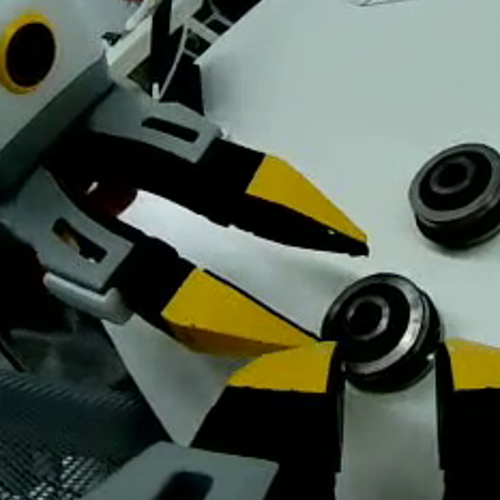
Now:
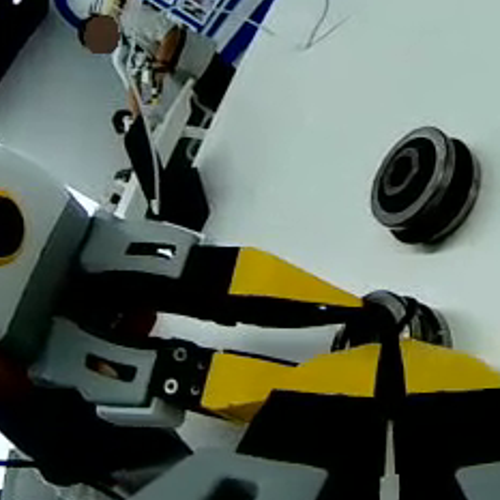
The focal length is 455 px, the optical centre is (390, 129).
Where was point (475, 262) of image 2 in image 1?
[489, 279]
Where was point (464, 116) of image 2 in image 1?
out of view
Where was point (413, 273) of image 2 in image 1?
[429, 269]
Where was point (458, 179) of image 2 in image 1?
out of view
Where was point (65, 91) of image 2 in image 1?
out of view
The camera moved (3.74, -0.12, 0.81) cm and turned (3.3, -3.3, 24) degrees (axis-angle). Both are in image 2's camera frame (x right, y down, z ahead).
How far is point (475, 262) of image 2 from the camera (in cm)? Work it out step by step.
Same point in image 1: (489, 279)
Lens distortion: too large to triangulate
Estimated depth ≈ 14.4 cm
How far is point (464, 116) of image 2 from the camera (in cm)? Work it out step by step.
Same point in image 1: out of view, so can't triangulate
Estimated depth ≈ 19.1 cm
